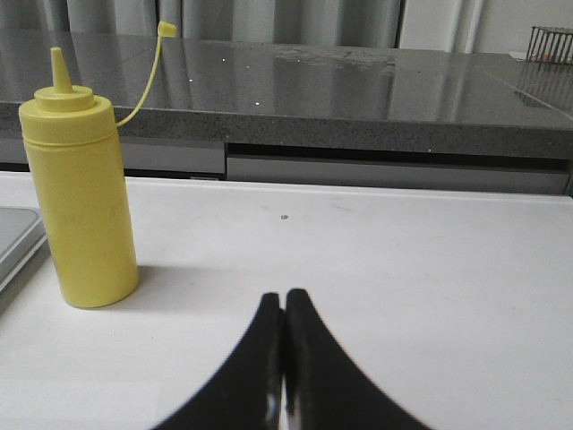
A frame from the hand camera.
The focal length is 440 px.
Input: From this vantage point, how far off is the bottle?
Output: about 314 millimetres
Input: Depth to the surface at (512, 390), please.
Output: about 310 millimetres
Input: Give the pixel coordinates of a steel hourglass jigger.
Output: steel hourglass jigger not visible
